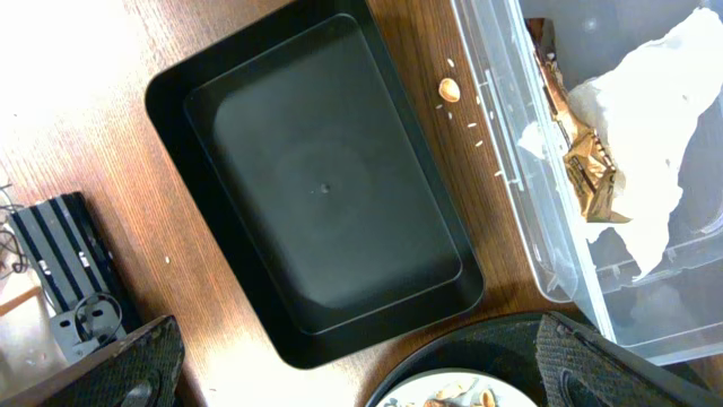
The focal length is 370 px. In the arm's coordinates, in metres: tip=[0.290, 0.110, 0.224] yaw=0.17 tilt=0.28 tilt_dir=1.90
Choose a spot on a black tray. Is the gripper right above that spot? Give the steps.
Black tray: pixel (279, 111)
Going straight down, the gripper lands at: (373, 196)
Error right in the picture ~ -0.081 m
Error up in the picture ~ 0.072 m
Picture right, in the arm's axes = (cos(yaw), sin(yaw)) = (cos(0.17), sin(0.17)) = (0.986, 0.169)
Picture up, in the arm's axes = (-sin(yaw), cos(yaw)) = (-0.169, 0.986)
Move = error right * picture right + error up * picture up = -0.081 * (0.986, 0.169) + 0.072 * (-0.169, 0.986) = (-0.092, 0.057) m
Goal = tip + move = (0.290, 0.110) + (-0.092, 0.057) = (0.198, 0.167) m
Length of the move = sqrt((-0.092)**2 + 0.057**2) = 0.108 m
Lined up (within 0.02 m)? 0.108 >= 0.02, so no
